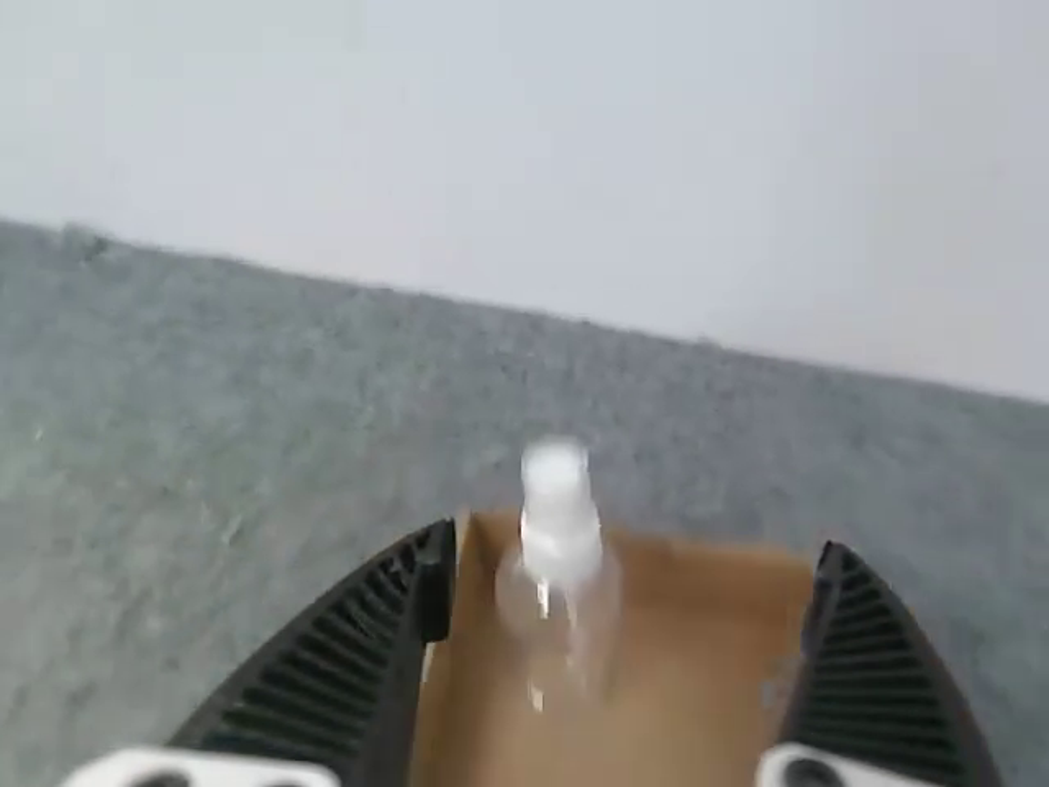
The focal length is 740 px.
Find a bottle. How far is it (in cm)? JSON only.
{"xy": [559, 581], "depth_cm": 21.0}
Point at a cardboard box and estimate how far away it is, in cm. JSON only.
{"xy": [712, 614], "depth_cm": 31.6}
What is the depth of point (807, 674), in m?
0.091
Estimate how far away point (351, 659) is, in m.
0.089
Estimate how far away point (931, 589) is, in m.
0.327
